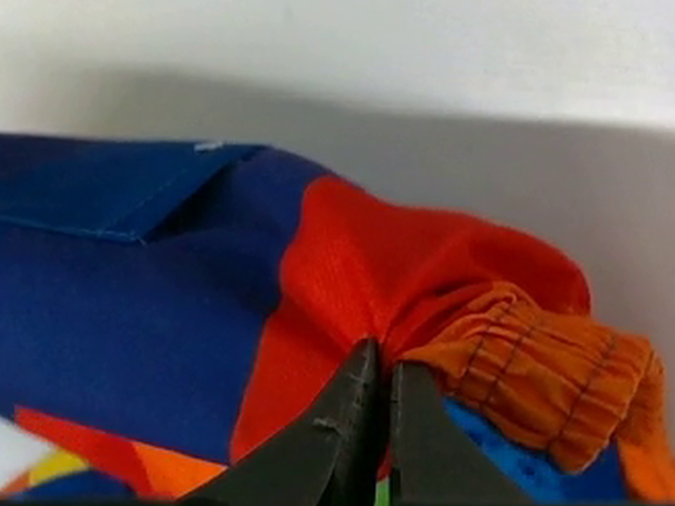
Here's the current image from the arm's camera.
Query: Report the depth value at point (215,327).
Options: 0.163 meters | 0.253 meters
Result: 0.163 meters
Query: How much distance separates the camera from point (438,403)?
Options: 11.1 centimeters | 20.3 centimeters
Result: 11.1 centimeters
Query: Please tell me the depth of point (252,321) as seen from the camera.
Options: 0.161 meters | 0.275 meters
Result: 0.161 meters
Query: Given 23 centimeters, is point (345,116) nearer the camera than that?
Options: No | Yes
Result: No
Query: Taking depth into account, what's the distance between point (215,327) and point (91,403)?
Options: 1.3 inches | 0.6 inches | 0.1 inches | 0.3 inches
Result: 1.3 inches
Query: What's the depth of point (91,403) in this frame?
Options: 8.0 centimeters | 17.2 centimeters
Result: 17.2 centimeters
